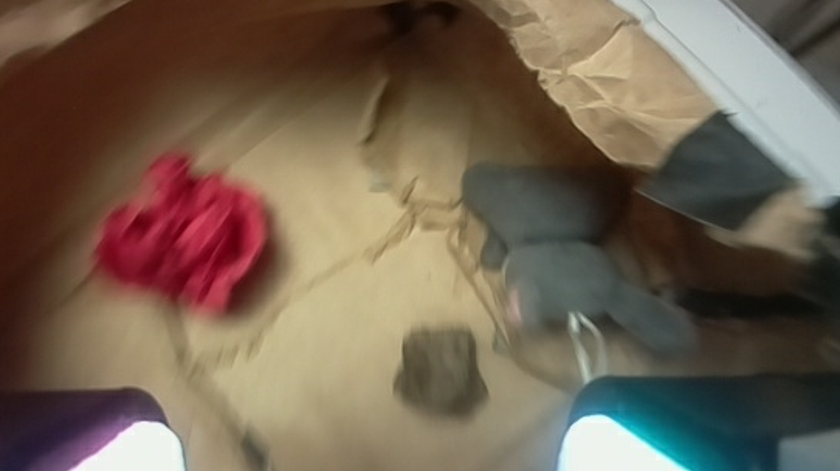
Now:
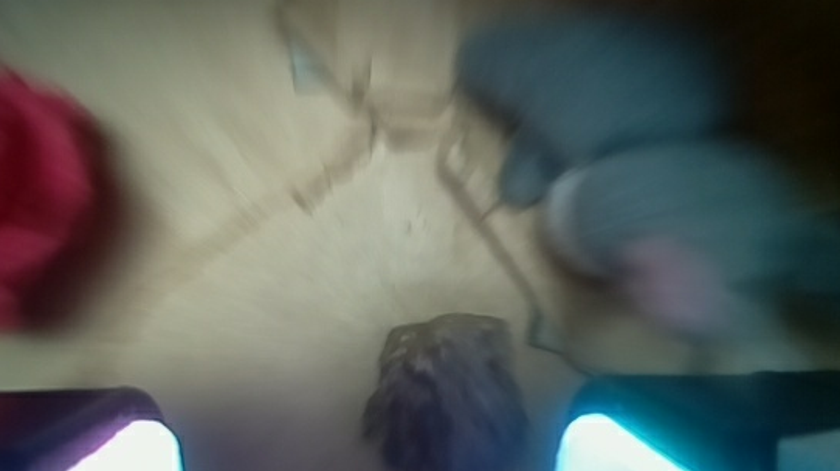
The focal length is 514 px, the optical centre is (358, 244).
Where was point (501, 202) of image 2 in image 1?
[479, 265]
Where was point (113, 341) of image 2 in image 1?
[262, 323]
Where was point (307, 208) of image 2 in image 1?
[372, 261]
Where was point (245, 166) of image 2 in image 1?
[341, 234]
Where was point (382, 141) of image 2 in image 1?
[417, 225]
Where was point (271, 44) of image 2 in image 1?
[361, 167]
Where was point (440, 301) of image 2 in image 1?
[443, 319]
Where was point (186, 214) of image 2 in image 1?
[307, 258]
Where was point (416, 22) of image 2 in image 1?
[443, 159]
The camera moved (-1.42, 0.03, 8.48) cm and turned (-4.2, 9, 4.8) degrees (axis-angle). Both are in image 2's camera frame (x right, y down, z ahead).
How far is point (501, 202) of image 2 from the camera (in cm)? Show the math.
In image 1: (479, 265)
Lens distortion: small
Without the rotation = (479, 265) rotated by (4.2, -9, -4.8) degrees = (396, 221)
Parallax in x = 396 − 501 = -105 px
Pixels from centre = 396 − 358 = 38 px
Depth = (focal length × move right − pixels from centre × move ahead) / parallax = (514 × (-1.42) − 38 × 8.48) / (-105) = (-729.88 − 322.24) / (-105) = -1052.12 / (-105) = 10.0 cm
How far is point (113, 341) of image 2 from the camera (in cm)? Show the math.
In image 1: (262, 323)
Lens distortion: small
Without the rotation = (262, 323) rotated by (4.2, -9, -4.8) degrees = (182, 299)
Parallax in x = 182 − 113 = 69 px
Pixels from centre = 182 − 358 = -176 px
Depth = (focal length × move right − pixels from centre × move ahead) / parallax = (514 × (-1.42) − (-176) × 8.48) / 69 = (-729.88 − (-1492.48)) / 69 = 762.6 / 69 = 11.1 cm
